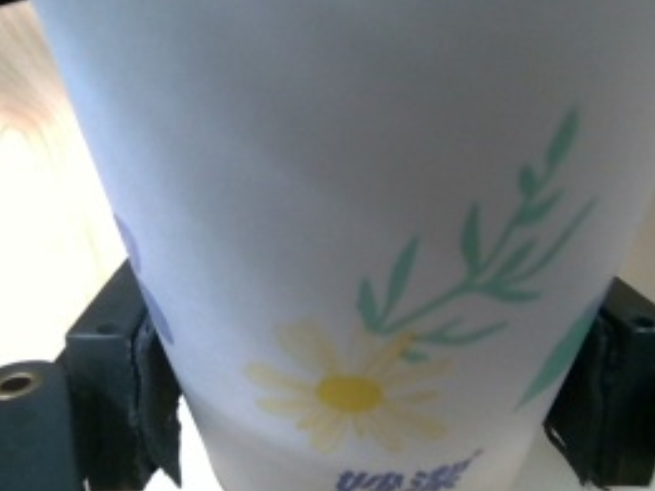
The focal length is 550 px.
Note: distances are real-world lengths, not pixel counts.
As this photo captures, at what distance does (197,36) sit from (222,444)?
0.058 metres

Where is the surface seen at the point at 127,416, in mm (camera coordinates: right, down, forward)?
(-26, 23, 71)

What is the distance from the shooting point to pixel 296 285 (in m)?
0.049

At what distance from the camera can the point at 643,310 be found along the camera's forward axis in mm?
76

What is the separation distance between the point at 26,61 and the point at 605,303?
1.104 feet

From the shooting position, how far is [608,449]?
76 millimetres

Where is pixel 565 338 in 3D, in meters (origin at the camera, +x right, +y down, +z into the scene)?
(0.026, 0.010, 0.062)

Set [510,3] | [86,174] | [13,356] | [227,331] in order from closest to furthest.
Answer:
[510,3] → [227,331] → [13,356] → [86,174]

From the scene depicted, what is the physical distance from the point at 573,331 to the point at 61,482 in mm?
55

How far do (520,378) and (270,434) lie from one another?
1.17 inches

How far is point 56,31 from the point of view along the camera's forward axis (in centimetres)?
4.1

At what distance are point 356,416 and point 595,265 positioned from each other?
0.029m

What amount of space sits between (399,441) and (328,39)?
0.047 meters

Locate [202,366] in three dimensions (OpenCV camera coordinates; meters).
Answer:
(-0.015, 0.014, 0.064)

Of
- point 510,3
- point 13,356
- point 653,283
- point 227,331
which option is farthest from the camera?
point 13,356

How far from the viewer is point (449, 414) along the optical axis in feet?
0.203

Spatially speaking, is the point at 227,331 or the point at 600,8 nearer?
the point at 600,8

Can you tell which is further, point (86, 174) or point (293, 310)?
point (86, 174)

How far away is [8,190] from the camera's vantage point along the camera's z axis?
0.229 meters

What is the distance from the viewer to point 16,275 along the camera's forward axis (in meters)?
0.195

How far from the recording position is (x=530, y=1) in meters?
0.033

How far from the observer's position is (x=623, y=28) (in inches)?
1.40

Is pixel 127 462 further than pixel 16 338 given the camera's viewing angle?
No
